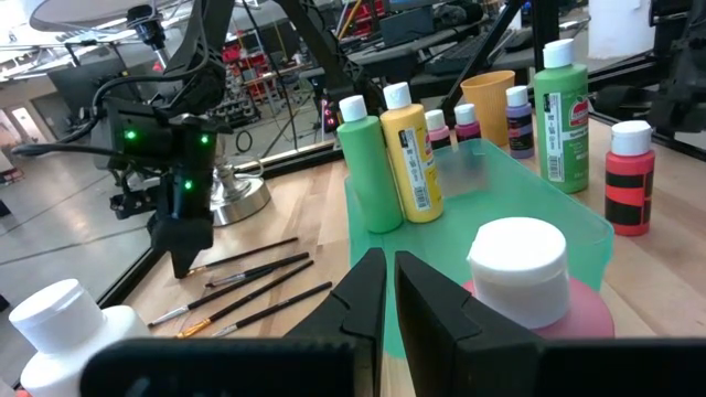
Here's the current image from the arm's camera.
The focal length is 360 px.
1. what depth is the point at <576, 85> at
Depth: 35.5 centimeters.
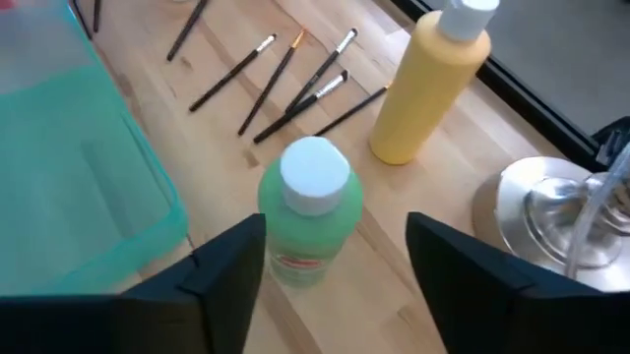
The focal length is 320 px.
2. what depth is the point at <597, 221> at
Depth: 22.2 centimeters.
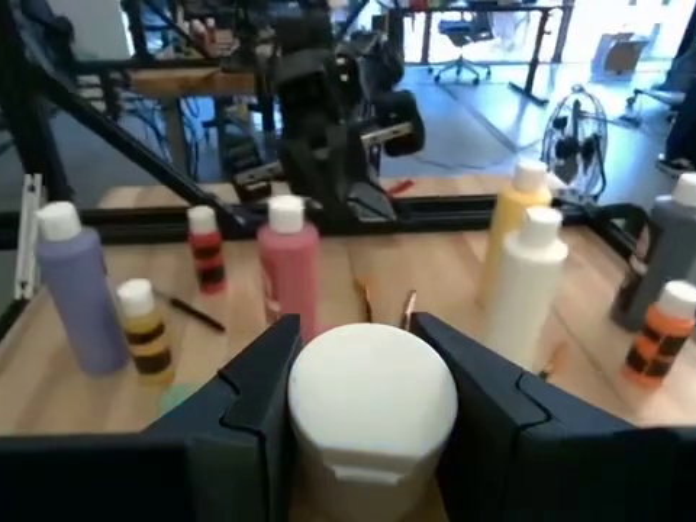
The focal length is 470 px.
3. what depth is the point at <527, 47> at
Depth: 443.1 centimeters.
